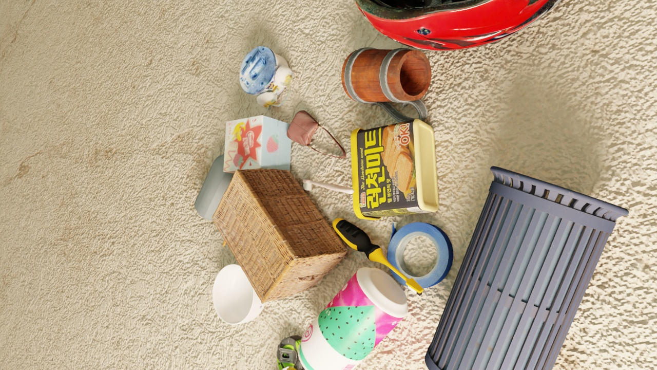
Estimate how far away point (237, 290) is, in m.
0.81
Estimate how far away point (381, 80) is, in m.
0.64
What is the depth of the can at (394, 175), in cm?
66.6
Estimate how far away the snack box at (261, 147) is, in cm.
83.2
